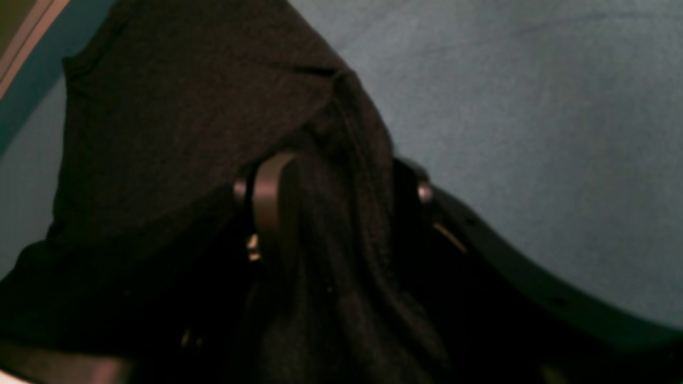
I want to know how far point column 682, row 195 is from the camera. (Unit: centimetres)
about 9.7 cm
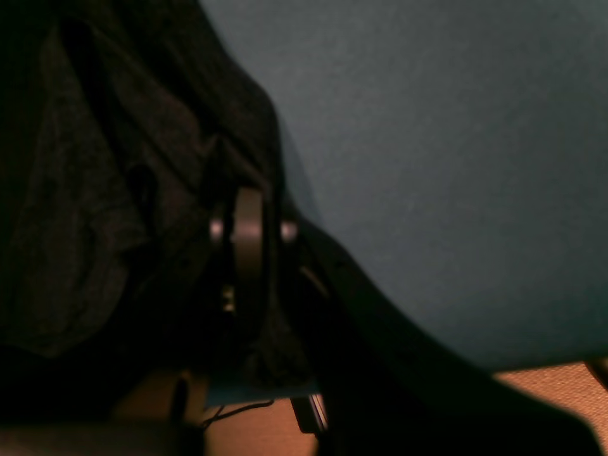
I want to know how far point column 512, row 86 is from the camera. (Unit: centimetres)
about 10.1 cm
